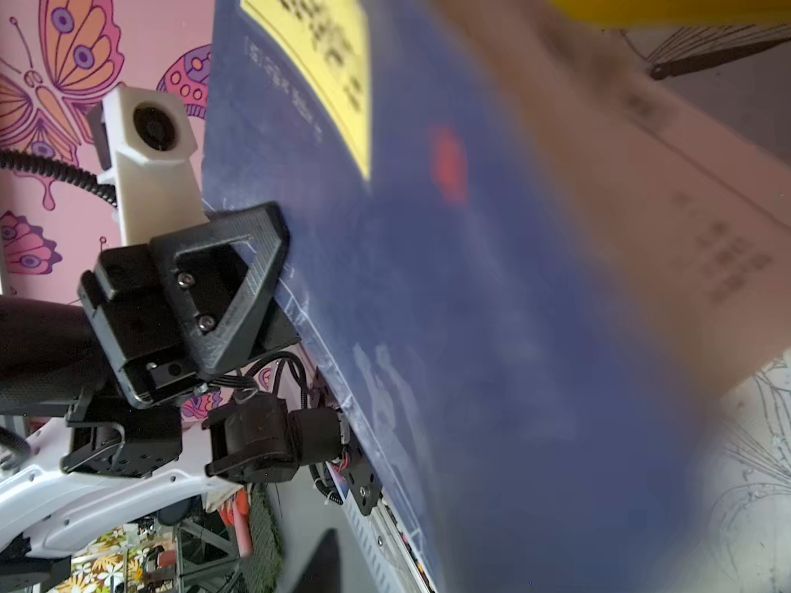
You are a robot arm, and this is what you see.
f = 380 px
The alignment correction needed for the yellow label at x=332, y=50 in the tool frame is 0.4in left and 3.9in up.
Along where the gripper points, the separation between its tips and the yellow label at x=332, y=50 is 0.7in.
